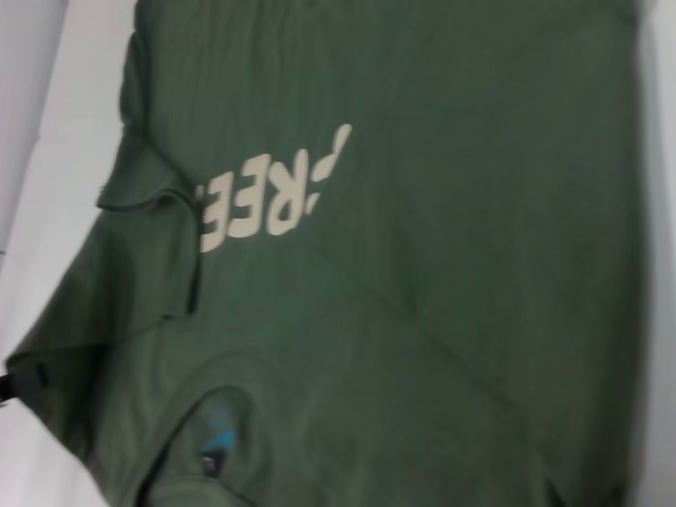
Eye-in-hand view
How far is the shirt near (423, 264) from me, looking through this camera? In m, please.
Approximately 0.279 m
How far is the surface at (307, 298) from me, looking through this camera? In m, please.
Approximately 0.332 m
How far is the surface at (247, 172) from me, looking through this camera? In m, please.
Approximately 0.415 m
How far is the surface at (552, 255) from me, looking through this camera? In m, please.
Approximately 0.235 m
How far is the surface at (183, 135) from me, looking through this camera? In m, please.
Approximately 0.506 m
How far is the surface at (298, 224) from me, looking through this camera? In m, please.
Approximately 0.357 m
